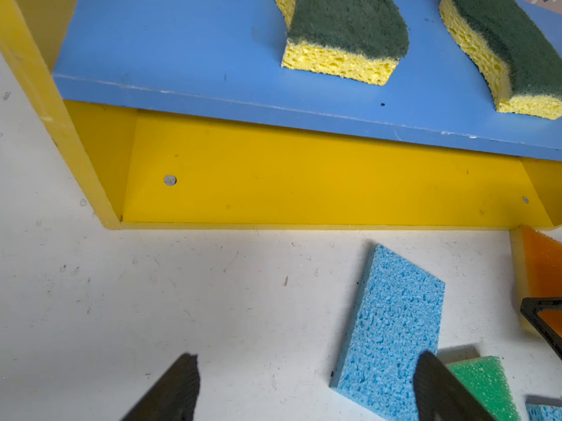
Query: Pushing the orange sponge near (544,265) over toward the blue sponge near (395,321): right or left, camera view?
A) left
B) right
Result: A
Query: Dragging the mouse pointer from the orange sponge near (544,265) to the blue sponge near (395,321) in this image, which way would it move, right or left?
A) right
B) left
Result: B
